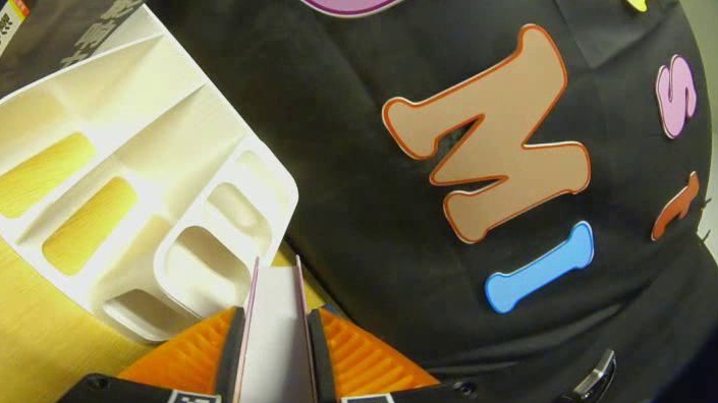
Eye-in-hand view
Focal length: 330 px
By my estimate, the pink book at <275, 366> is 0.11 m from the camera.
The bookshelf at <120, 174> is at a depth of 0.31 m.
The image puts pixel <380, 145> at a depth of 0.48 m.
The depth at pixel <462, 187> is 0.51 m.
